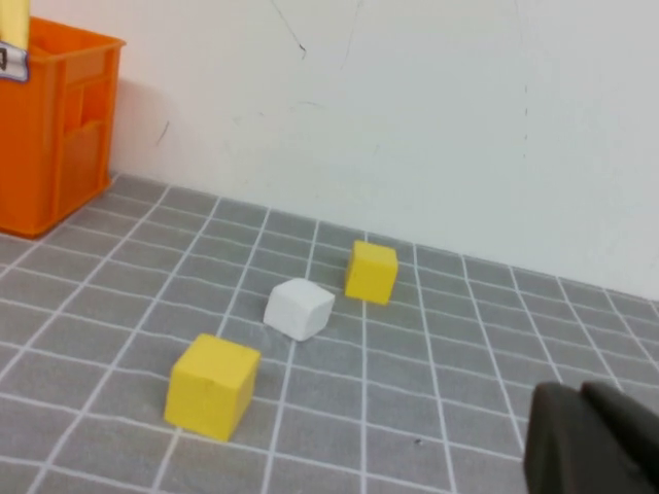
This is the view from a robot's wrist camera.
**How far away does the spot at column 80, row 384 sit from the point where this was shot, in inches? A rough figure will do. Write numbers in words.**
thirteen inches

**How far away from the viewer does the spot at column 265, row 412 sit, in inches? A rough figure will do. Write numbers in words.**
fourteen inches

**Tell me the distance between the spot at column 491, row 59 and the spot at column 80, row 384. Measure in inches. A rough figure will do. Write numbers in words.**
seventeen inches

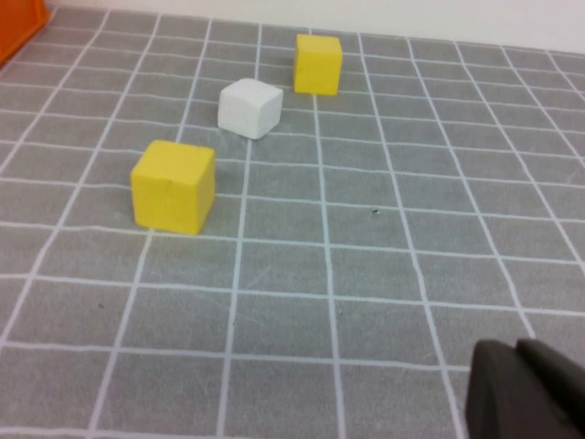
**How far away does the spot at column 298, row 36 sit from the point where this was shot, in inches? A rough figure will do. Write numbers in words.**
eighteen inches

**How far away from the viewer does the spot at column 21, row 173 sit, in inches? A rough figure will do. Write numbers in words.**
thirteen inches

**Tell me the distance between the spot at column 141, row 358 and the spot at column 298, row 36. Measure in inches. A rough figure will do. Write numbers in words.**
twelve inches

